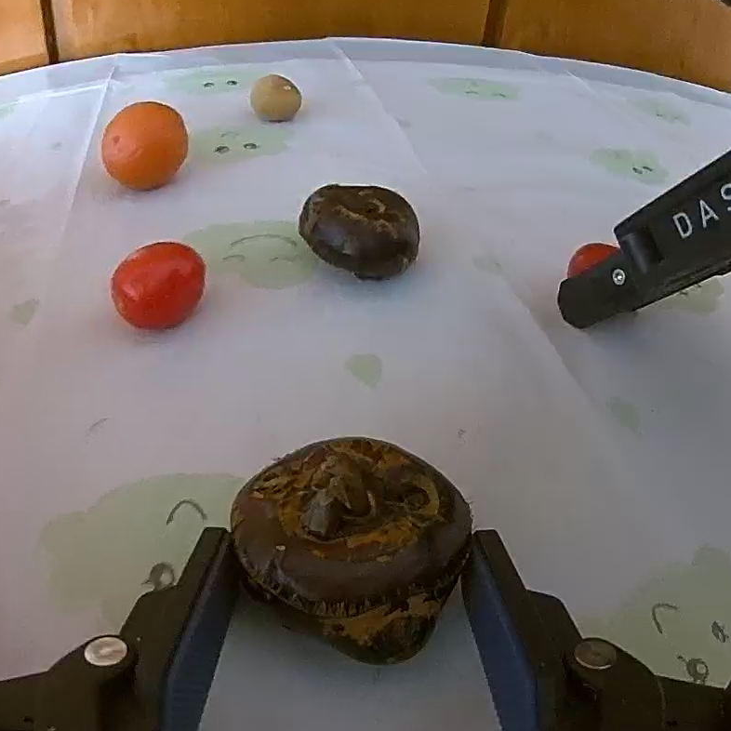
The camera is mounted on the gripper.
To spot the orange fruit at 143,147 near the beginning of an edge-to-edge sweep of the photo, should the sweep begin at the right or left edge?
(1) left
(2) right
1
Suppose the dark brown rough fruit at 350,533 stays put and the orange fruit at 143,147 gets nudged toward it. Seen from the camera, does the orange fruit at 143,147 slide right or left?
(1) left
(2) right
2
